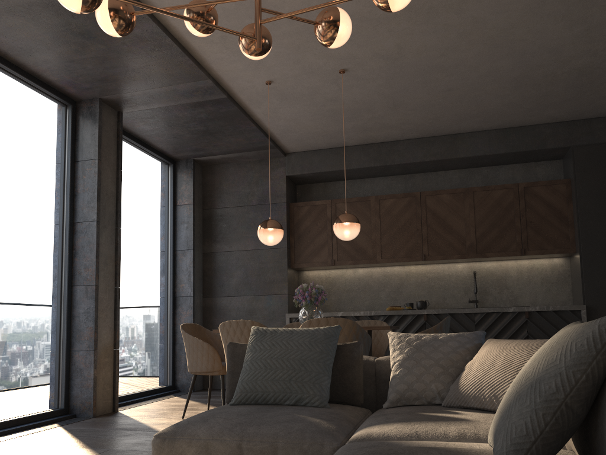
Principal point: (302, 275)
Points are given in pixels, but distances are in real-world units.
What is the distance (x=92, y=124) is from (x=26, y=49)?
0.94 meters

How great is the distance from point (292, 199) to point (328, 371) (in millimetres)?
4691

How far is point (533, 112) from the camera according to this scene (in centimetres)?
571

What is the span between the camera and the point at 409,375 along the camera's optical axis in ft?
8.46

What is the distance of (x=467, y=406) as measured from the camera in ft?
7.70

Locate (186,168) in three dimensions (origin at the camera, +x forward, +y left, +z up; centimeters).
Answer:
(686, 153, 140)

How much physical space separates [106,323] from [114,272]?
514mm

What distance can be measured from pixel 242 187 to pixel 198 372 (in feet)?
10.4

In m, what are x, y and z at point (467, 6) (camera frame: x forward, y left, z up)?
(3.79, -1.20, 1.95)

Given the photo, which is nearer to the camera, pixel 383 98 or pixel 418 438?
pixel 418 438

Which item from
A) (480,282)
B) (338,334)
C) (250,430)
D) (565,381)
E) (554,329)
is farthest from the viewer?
(480,282)

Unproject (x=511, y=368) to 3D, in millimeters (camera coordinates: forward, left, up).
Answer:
(2249, -898, -401)

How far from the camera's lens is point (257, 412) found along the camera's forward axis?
7.92 ft

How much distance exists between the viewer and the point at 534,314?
19.0 ft

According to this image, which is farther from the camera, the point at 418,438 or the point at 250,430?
the point at 250,430

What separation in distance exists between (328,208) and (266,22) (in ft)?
14.4

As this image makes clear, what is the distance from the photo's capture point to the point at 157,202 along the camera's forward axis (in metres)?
6.50

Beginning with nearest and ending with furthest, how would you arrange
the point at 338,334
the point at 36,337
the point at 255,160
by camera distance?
the point at 338,334 < the point at 36,337 < the point at 255,160

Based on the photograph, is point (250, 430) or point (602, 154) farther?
point (602, 154)

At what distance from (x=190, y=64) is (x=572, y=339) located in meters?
4.01

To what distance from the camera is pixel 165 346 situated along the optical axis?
6528mm

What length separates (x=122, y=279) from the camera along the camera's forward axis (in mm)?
5729

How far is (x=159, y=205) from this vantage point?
6553mm
